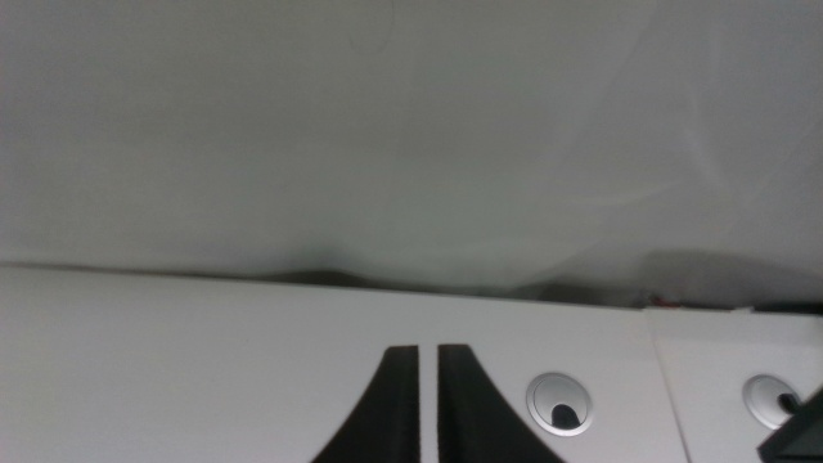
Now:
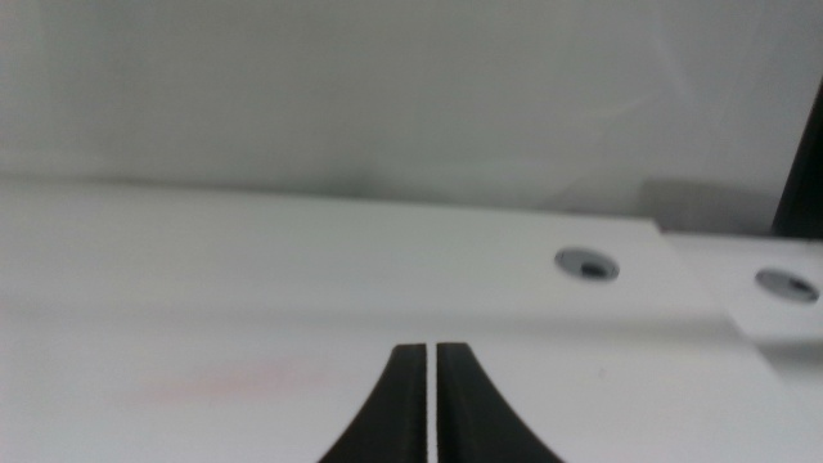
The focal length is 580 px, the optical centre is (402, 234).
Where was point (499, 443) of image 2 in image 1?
on the gripper
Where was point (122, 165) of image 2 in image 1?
[55, 257]
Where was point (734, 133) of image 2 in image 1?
[765, 216]
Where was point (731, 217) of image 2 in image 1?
[742, 282]
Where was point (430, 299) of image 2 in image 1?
out of view
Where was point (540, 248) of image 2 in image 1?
[514, 370]
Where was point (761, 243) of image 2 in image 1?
[766, 329]
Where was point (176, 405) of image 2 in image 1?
out of view
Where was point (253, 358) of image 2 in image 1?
out of view
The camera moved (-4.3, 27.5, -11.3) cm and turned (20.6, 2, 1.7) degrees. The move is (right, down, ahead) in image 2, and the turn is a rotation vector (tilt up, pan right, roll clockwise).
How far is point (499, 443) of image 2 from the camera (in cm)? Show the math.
Same point in image 1: it moves with the camera, so can't triangulate
Depth ≈ 7.9 cm
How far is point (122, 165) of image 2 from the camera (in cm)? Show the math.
Same point in image 1: (55, 257)
Lens distortion: small
Corrected for the turn = (55, 257) rotated by (-20.6, -2, -1.7) degrees = (-2, 494)
Shift in y = 494 - 165 = 329 px
Pixels from centre = 494 - 234 = 260 px
Depth = (focal length * move down - pixels from centre * move ahead) / shift = (580 * 27.5 - 260 * (-11.3)) / 329 = (15950 - (-2938)) / 329 = 18888 / 329 = 57.4 cm
